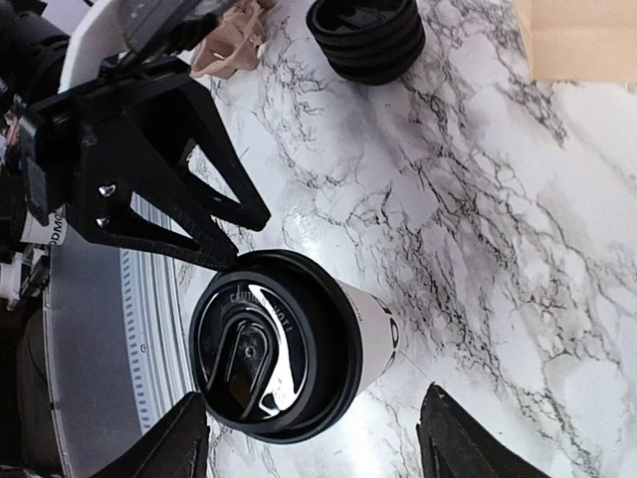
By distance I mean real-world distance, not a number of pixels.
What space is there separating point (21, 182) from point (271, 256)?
0.824m

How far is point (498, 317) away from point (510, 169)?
100 millimetres

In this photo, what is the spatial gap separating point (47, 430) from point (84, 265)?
1.569 ft

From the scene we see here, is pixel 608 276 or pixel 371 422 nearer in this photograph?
pixel 608 276

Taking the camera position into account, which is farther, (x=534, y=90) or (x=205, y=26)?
(x=534, y=90)

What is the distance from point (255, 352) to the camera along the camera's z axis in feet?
0.443

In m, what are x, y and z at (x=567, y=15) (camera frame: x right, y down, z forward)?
(0.153, -0.131, 0.134)

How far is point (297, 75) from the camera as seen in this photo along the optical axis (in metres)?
0.330

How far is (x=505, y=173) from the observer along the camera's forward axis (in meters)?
0.208

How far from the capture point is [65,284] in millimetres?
564

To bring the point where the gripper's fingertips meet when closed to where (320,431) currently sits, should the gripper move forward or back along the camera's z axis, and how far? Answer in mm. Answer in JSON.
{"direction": "forward", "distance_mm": 31}

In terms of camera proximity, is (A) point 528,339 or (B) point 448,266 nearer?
(A) point 528,339

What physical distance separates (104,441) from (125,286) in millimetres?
266

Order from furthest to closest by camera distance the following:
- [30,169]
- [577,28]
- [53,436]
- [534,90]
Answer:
[53,436] → [534,90] → [577,28] → [30,169]

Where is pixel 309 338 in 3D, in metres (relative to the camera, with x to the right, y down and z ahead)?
(0.000, 0.037, 0.121)

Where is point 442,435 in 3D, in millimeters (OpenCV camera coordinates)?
(35, 53, 76)

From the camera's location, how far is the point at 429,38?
258 mm

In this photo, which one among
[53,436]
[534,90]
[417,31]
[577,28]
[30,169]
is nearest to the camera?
[30,169]

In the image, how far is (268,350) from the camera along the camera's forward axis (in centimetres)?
12.9

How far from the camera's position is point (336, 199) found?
27.5 cm

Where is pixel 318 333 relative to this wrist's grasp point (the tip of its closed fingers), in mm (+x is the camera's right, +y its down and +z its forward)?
(2, -16, 30)

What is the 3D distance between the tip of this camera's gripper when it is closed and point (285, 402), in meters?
0.032

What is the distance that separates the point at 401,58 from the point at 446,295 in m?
0.181

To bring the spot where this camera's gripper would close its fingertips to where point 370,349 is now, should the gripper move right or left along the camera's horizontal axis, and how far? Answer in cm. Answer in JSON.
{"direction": "right", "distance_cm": 2.6}

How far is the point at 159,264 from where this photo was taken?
0.388 meters

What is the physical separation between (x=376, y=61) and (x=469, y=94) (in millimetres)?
76

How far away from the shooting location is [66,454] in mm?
491
